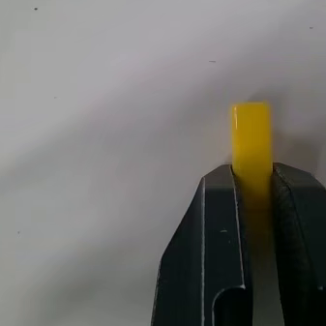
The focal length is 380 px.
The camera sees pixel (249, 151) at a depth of 3.5 inches.
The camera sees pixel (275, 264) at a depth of 3.5 inches.
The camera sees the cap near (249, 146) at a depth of 3.5 inches.
